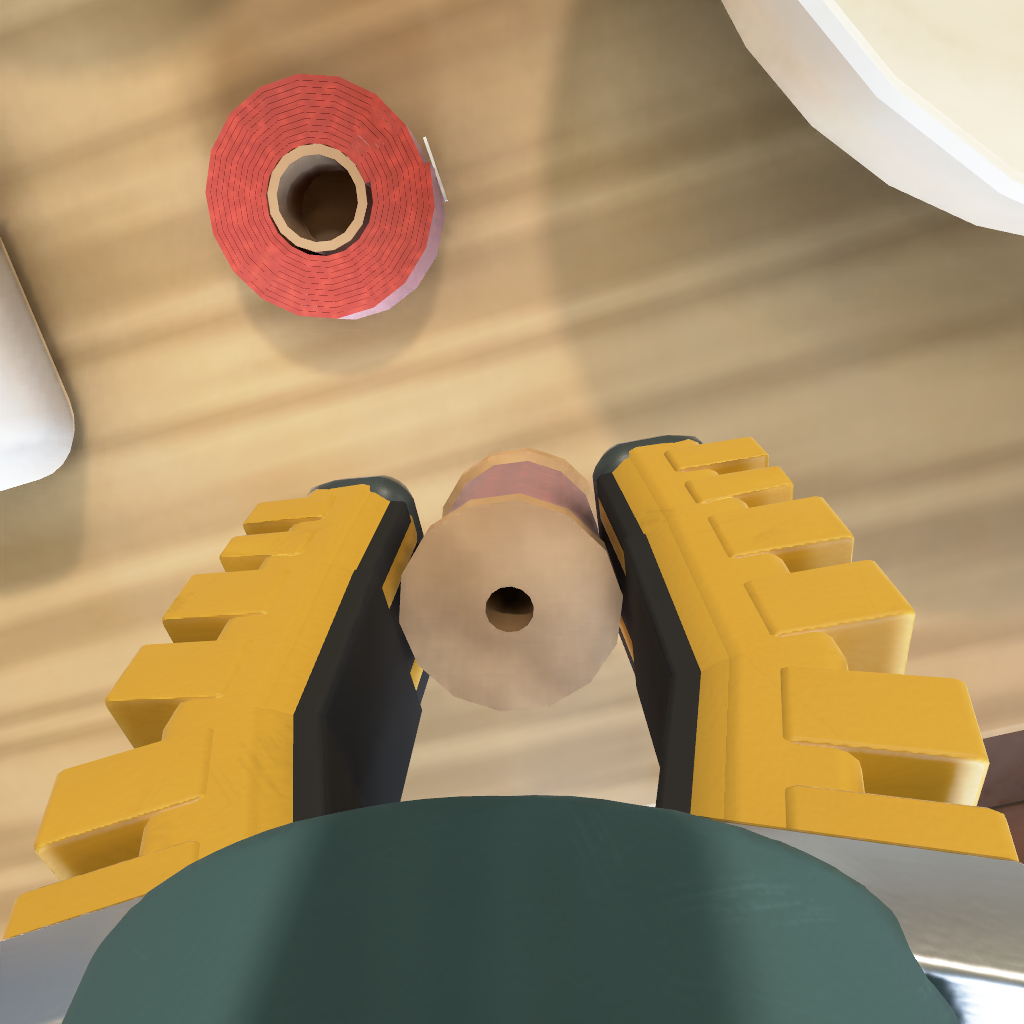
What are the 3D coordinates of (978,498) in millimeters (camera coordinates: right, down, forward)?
(117, -3, 185)

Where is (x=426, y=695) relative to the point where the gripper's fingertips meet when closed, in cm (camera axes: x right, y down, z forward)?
(-2.4, 4.1, 8.9)

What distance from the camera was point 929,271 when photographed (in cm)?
17.3

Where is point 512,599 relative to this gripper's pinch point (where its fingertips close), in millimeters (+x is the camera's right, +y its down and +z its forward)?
(0, 3, 0)

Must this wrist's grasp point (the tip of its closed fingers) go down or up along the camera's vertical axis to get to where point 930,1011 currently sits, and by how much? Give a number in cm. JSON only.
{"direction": "down", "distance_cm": 1.9}

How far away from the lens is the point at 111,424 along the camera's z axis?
0.193m

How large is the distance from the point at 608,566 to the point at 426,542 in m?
0.025

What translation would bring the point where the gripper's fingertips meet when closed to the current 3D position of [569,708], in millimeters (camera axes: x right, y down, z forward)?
(16, 44, 87)

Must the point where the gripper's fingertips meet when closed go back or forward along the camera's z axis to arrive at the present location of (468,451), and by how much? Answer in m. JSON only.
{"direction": "forward", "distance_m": 0.072}

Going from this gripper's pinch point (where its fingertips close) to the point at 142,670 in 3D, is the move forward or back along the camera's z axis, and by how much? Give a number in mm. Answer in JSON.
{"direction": "back", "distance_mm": 32}

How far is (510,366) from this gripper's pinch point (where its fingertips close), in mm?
81

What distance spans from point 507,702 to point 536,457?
0.049 meters

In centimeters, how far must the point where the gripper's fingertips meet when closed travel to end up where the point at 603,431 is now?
7.8

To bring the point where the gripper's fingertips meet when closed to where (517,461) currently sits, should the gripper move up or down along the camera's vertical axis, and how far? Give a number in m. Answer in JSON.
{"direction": "up", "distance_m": 0.020}

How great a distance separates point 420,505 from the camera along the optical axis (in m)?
0.194

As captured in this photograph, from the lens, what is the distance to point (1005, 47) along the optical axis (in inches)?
6.27

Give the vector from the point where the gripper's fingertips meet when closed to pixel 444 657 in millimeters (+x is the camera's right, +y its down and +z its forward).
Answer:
(-10, 11, -11)

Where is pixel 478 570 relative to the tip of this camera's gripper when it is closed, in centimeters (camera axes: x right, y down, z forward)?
(-0.5, -0.2, -1.4)

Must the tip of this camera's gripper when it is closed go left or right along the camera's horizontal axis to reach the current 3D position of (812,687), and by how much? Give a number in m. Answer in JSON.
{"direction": "right", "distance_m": 0.028}

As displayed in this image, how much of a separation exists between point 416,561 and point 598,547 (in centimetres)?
2.5
